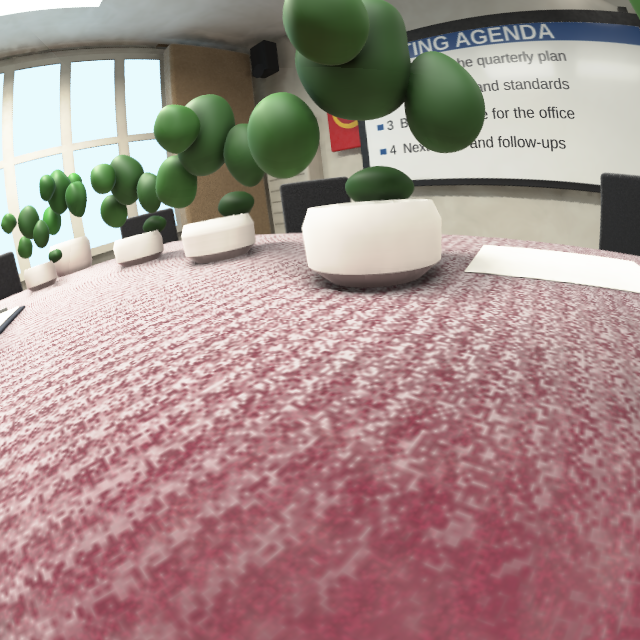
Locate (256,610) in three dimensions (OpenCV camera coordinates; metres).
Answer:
(-0.027, 0.123, 0.095)

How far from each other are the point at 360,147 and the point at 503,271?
3.087 metres

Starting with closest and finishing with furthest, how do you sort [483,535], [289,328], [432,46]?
1. [483,535]
2. [289,328]
3. [432,46]

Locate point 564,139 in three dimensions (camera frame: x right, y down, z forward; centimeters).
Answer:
(185.6, -137.0, 167.1)

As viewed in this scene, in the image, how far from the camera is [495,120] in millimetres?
1975

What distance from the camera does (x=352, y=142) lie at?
297.4 centimetres

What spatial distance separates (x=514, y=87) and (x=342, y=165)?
2012mm

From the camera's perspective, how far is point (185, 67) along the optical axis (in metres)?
2.563

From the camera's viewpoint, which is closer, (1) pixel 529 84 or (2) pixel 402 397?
(2) pixel 402 397

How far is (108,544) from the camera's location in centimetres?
12.0

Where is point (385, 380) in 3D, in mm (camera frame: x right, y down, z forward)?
(53, 49, 256)

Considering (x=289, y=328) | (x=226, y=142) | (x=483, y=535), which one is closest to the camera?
(x=483, y=535)

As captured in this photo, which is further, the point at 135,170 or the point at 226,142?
the point at 135,170

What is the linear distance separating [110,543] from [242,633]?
92 millimetres

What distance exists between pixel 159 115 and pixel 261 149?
0.505 meters

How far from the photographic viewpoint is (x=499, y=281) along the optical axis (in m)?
0.464

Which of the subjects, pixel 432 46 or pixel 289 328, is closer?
pixel 289 328

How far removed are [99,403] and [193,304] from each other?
0.296 m

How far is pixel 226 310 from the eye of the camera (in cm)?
47.6

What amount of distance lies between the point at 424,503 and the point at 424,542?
24 millimetres

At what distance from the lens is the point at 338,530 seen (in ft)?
0.440

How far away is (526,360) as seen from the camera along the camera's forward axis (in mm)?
247

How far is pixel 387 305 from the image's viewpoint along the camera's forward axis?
417 mm
